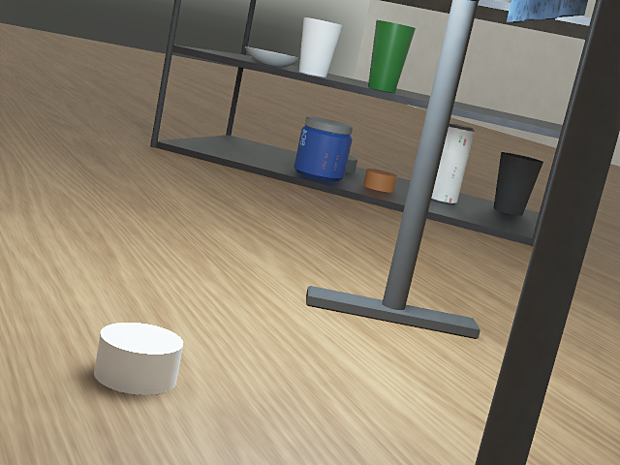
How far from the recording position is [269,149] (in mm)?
1705

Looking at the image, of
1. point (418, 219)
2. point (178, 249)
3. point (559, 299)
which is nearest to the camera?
point (559, 299)

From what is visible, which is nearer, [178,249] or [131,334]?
[131,334]

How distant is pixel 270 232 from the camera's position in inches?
41.25

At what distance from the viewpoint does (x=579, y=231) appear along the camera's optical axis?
1.190ft

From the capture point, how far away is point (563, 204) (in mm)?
362

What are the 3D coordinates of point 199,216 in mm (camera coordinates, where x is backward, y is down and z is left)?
(-1050, -19, 134)

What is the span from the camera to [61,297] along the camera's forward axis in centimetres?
67.3

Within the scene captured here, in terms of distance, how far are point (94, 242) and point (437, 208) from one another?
70.9cm

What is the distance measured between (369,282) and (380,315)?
0.129 meters

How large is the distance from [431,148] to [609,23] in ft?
1.344

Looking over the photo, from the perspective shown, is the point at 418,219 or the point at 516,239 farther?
the point at 516,239

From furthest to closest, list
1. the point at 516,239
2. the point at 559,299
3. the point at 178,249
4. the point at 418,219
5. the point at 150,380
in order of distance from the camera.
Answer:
the point at 516,239 > the point at 178,249 > the point at 418,219 > the point at 150,380 > the point at 559,299

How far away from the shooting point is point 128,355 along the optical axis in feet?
1.725

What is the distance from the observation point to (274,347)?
66.3 cm

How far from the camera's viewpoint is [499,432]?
0.384 metres

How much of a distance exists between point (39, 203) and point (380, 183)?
67.0cm

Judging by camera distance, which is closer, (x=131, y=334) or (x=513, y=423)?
(x=513, y=423)

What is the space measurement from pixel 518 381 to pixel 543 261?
5.4 cm

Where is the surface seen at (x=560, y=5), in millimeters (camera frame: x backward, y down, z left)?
(-509, -133, -147)

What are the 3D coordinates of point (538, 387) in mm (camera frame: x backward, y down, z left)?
(-378, 67, -99)

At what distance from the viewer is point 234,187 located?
129.0 cm
